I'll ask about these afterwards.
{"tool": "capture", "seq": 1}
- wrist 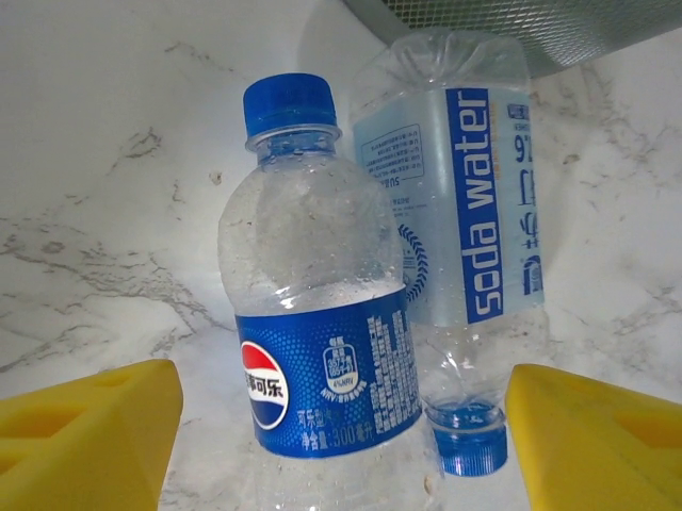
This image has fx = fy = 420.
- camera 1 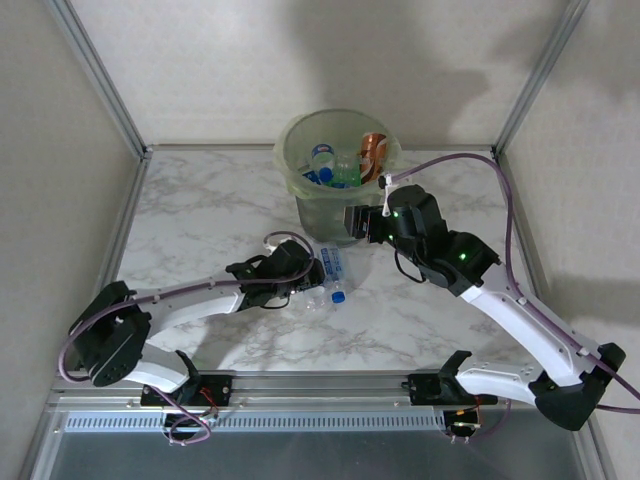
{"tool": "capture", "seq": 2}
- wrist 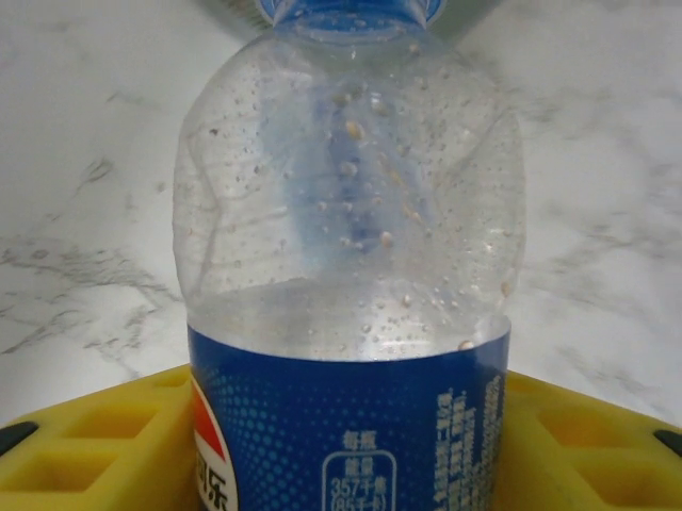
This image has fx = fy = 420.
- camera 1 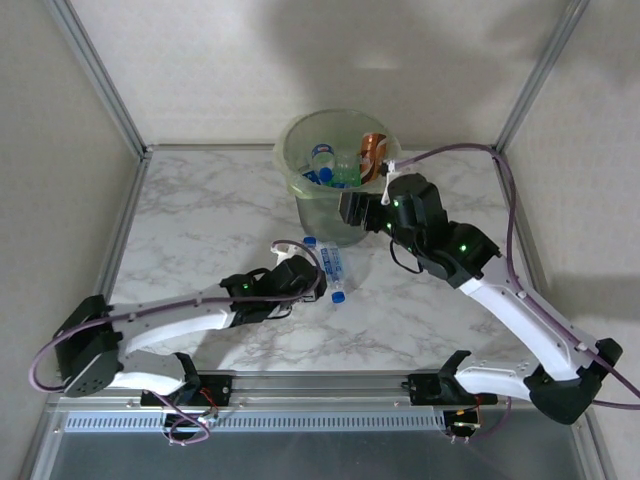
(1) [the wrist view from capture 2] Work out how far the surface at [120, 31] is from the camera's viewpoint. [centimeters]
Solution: 20.4
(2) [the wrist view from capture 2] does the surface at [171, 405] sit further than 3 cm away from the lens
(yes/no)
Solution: yes
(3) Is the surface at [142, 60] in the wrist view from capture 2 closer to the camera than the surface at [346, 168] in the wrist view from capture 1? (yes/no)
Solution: no
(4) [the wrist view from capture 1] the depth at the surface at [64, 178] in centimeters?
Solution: 13.3
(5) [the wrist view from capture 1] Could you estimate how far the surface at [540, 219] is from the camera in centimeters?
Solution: 23.0
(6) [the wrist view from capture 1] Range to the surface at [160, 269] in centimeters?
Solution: 14.6
